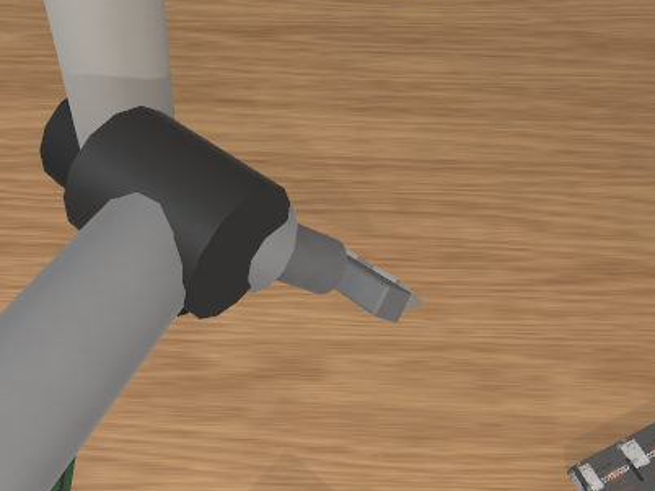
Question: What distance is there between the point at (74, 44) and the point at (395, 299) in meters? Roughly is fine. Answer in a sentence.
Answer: They're about 0.28 metres apart.

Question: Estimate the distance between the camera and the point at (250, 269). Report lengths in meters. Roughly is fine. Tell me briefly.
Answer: Approximately 0.45 metres.

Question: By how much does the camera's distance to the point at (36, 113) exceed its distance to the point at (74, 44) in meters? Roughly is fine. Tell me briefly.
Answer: 0.39 metres.

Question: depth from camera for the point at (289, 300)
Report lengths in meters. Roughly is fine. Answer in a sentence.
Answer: It's 0.71 metres away.

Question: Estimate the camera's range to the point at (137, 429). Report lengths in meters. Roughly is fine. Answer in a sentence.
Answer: The camera is 0.63 metres from the point at (137, 429).

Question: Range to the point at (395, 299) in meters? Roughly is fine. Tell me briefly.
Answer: 0.50 metres, roughly.

